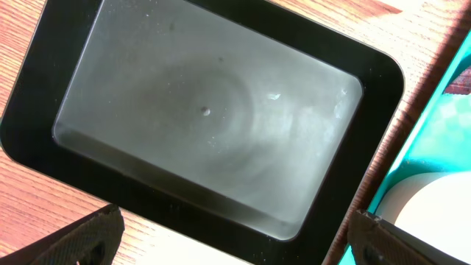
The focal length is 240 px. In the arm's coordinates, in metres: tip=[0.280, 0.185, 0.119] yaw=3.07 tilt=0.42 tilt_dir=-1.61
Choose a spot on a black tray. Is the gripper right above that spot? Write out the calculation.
Black tray: at (45, 87)
Going straight down, the gripper lands at: (237, 164)
Offset right in the image ≈ -0.165 m
Offset up in the image ≈ 0.066 m
Image right, in the arm's axes = (cos(yaw), sin(yaw)) = (cos(3.07), sin(3.07)) = (-0.997, 0.072)
Image up, in the arm's axes = (-sin(yaw), cos(yaw)) = (-0.072, -0.997)
Move = offset right × image right + offset up × image up = -0.165 × (-0.997, 0.072) + 0.066 × (-0.072, -0.997) = (0.160, -0.078) m
Goal = tip + move = (0.280, 0.185) + (0.160, -0.078) = (0.440, 0.107) m
Length of the move = √(0.160² + (-0.078)²) = 0.178 m
Lined up (within 0.02 m)? 0.178 ≥ 0.02, so no
